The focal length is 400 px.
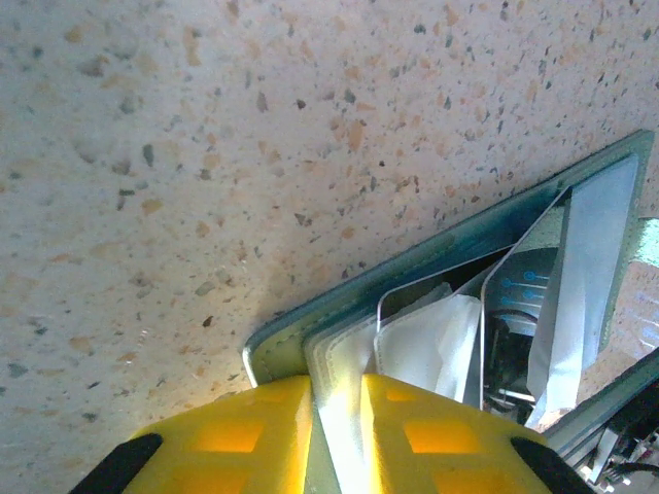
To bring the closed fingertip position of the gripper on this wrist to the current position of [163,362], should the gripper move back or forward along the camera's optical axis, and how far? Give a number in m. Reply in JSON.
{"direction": "back", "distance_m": 0.021}

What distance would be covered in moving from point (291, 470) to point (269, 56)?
0.067 meters

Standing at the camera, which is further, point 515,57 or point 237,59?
point 515,57

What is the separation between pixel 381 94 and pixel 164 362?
64 millimetres

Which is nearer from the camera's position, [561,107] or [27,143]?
[27,143]

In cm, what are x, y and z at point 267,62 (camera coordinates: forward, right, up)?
(6.2, -1.0, 2.9)

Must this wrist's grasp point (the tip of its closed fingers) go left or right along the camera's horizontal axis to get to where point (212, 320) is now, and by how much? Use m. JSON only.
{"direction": "left", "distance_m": 0.023}

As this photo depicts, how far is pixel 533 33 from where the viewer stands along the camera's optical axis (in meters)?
0.092

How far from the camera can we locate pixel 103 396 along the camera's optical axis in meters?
0.068

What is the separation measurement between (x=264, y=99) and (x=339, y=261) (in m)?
0.037

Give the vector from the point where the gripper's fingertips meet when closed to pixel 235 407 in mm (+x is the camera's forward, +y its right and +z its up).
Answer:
(-21, -18, 5)

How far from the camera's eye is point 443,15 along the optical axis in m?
0.076

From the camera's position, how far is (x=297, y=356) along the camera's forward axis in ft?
0.282

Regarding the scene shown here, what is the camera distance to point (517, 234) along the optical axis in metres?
0.119

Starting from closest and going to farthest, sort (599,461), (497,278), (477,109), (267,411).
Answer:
(267,411) < (477,109) < (497,278) < (599,461)

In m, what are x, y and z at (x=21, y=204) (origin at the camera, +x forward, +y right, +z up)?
(0.052, -0.040, 0.005)

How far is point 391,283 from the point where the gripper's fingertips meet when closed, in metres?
0.029

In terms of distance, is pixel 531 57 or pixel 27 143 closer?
pixel 27 143

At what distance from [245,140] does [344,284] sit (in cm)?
3.9

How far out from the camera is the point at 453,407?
0.072m

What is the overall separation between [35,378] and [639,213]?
0.214m

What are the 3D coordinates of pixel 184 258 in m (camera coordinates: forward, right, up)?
(0.067, -0.024, -0.002)

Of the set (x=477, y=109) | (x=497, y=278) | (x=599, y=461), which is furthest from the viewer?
(x=599, y=461)

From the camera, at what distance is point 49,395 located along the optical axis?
0.063 m

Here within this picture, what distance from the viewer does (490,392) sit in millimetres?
134

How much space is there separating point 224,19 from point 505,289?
10.7 centimetres

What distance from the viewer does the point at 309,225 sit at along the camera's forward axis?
0.078 meters
